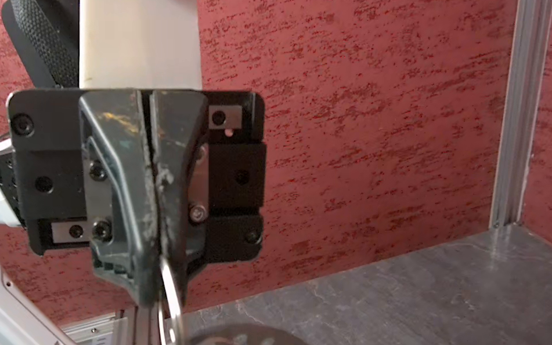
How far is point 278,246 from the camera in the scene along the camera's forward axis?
2.580ft

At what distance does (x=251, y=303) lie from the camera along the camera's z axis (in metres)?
0.725

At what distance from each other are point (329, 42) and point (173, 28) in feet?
1.825

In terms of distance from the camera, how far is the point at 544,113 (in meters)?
0.784

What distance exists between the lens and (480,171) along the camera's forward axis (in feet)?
2.810

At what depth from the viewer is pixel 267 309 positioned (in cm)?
70.9

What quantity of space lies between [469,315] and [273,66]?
478mm

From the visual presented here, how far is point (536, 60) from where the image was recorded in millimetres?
763

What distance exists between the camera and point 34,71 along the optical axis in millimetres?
218

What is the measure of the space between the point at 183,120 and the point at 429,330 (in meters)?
0.626

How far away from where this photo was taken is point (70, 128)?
0.135 m

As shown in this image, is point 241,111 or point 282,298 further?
point 282,298

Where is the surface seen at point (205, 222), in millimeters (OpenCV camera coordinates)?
(-30, 20, 158)

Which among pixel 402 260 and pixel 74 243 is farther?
pixel 402 260

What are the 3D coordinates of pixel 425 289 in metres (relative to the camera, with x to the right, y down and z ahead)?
(0.247, 0.193, 0.719)

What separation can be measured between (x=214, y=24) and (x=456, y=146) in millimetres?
503

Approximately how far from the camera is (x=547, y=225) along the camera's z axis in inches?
32.33

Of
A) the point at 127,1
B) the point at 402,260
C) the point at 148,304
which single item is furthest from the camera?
the point at 402,260

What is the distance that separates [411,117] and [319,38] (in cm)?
22.7

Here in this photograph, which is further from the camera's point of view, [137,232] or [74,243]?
[74,243]

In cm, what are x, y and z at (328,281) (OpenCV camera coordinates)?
(9.2, 19.6, 75.8)

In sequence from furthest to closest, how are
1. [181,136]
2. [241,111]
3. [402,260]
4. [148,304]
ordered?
[402,260], [241,111], [181,136], [148,304]

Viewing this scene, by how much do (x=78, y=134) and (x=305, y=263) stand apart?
719mm
